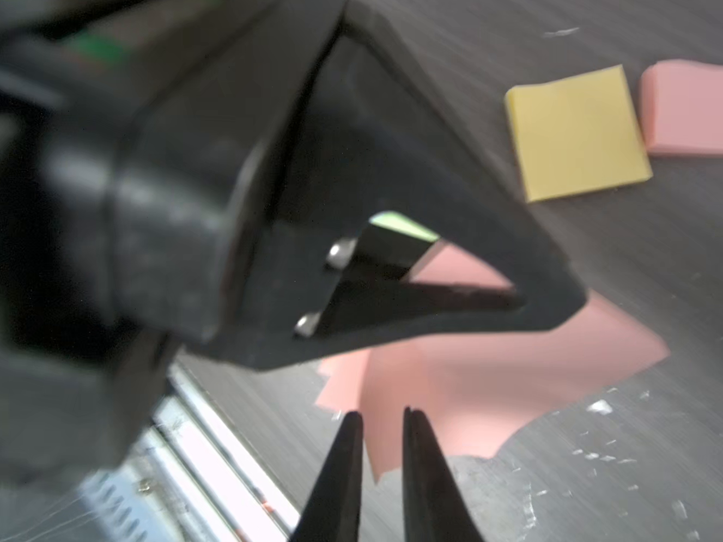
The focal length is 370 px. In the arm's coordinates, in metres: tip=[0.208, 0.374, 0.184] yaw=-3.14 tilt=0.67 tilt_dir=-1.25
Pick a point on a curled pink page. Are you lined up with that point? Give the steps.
Curled pink page: pixel (484, 382)
Spot straight below the gripper: (450, 340)
Error right in the image: about 0.023 m
Error up in the image: about 0.006 m (measured in the arm's xy plane; from this camera angle, the point appears below the landing spot)
Image right, in the arm's axes = (cos(yaw), sin(yaw)) = (cos(-3.14), sin(-3.14)) = (-1.000, -0.002)
Image up, in the arm's axes = (-sin(yaw), cos(yaw)) = (0.002, -1.000)
Move = error right * image right + error up * image up = 0.023 * (-1.000, -0.002) + 0.006 * (0.002, -1.000) = (-0.023, -0.006) m
Target = tip + move = (0.208, 0.374) + (-0.023, -0.006) = (0.185, 0.368) m
Length of the move = sqrt((-0.023)^2 + (-0.006)^2) = 0.024 m
Lined up (within 0.02 m)? 0.024 >= 0.02, so no
